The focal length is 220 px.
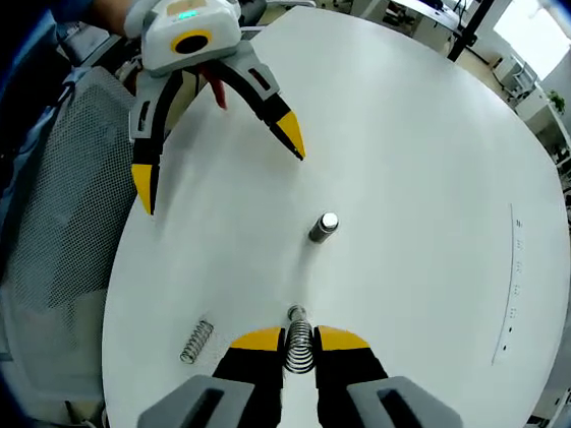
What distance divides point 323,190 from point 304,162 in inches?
1.54

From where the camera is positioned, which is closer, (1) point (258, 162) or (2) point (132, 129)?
(2) point (132, 129)

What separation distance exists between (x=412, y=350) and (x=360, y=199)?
0.185 metres

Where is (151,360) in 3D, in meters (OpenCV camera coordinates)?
(-0.158, 0.162, 0.166)

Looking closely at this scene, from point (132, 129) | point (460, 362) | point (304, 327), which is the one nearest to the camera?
point (304, 327)

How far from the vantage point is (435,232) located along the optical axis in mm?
213

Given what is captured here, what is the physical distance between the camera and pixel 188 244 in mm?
206

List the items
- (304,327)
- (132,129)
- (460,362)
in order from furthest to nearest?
(460,362)
(132,129)
(304,327)

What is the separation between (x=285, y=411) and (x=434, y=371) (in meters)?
0.186

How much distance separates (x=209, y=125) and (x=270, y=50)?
7.89 inches

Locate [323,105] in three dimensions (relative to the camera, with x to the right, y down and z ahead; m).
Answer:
(0.048, -0.148, 0.261)

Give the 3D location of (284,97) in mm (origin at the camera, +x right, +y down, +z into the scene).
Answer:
(-4, -161, 264)

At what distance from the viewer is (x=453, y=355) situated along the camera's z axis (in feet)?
0.544

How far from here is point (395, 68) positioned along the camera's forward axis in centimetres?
30.5

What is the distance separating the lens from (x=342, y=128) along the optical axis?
0.821ft

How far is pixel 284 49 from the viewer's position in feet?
1.000

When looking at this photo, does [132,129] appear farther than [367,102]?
No

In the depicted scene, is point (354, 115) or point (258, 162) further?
point (354, 115)

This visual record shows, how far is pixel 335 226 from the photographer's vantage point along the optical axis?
0.155 meters

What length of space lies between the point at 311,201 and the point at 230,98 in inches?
7.43

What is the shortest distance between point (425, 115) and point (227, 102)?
1.009ft

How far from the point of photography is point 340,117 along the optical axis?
0.839 ft

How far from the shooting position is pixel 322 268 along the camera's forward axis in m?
0.201
